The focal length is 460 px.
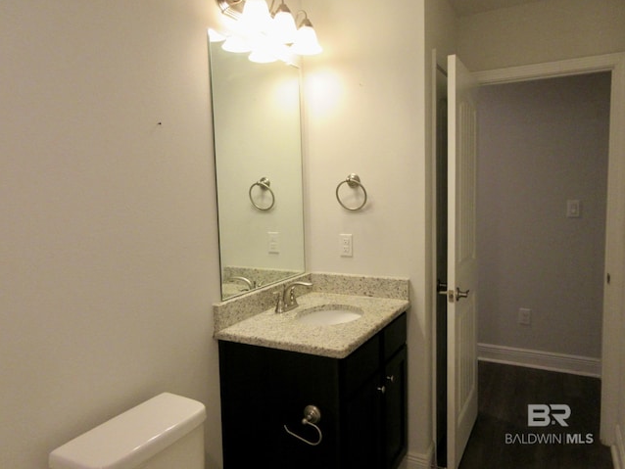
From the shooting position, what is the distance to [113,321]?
131 centimetres

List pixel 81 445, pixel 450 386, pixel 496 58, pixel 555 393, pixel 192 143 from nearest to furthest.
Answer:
pixel 81 445 → pixel 192 143 → pixel 450 386 → pixel 496 58 → pixel 555 393

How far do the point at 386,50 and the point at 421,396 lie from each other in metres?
1.58

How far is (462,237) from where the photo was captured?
220 cm

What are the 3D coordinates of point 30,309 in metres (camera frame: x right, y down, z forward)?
(-0.67, 0.18, 1.10)

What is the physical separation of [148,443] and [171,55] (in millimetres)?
1163

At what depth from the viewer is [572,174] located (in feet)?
10.5

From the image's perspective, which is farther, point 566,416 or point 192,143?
point 566,416

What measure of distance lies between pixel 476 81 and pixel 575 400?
207 centimetres

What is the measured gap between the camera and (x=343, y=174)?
2.19 meters

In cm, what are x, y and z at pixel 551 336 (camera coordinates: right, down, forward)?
(174, 74, 335)

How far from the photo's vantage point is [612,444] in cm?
237

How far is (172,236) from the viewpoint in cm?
152

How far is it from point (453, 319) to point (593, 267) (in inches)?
69.6

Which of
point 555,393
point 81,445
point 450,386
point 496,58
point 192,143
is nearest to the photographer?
point 81,445

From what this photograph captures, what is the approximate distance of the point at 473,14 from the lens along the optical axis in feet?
8.40

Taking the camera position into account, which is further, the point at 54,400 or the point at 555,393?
the point at 555,393

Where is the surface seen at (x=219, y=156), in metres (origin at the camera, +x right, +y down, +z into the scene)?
(-0.35, -0.30, 1.73)

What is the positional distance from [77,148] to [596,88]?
10.6 ft

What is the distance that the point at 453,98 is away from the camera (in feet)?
6.34

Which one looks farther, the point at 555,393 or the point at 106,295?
the point at 555,393

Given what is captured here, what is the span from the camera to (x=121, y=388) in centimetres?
134

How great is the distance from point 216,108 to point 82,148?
61 cm
